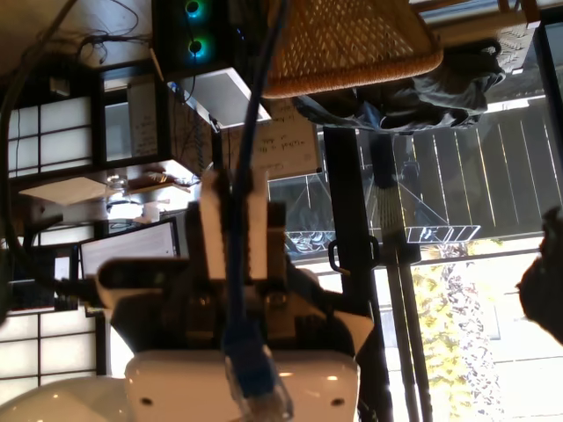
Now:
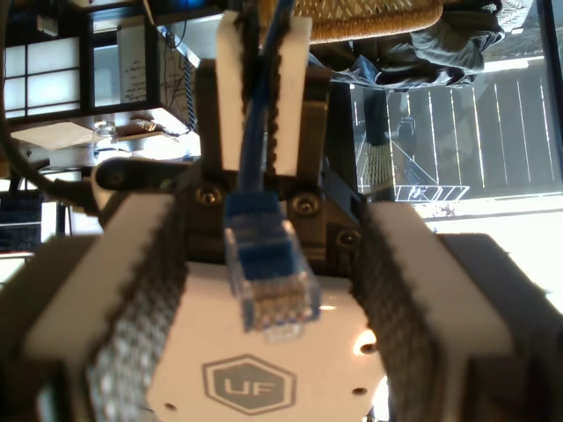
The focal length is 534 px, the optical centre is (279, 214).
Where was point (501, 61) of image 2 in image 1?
[503, 102]
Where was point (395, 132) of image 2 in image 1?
[401, 175]
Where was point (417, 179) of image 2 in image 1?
[427, 220]
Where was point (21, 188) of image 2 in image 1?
[34, 244]
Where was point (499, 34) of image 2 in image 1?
[500, 75]
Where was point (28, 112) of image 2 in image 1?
[41, 170]
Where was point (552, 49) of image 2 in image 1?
[552, 88]
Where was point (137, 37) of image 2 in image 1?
[147, 94]
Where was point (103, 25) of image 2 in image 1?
[113, 83]
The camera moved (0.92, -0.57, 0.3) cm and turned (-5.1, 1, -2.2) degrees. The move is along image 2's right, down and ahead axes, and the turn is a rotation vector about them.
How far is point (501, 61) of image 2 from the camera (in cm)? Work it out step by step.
Match in image 1: (503, 102)
Lens distortion: small
With the camera's turn undone = (503, 102) rotated by (5.1, -1, 2.2) degrees = (502, 61)
Shift in x = 502 - 501 = 1 px, too small to triangulate
Depth by eye ≈ 285.2 cm
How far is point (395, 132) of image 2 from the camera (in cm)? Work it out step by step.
Match in image 1: (401, 175)
Lens distortion: small
With the camera's turn undone = (401, 175) rotated by (5.1, -1, 2.2) degrees = (395, 132)
Shift in x = 395 - 395 = 0 px, too small to triangulate
Depth by eye ≈ 295.3 cm
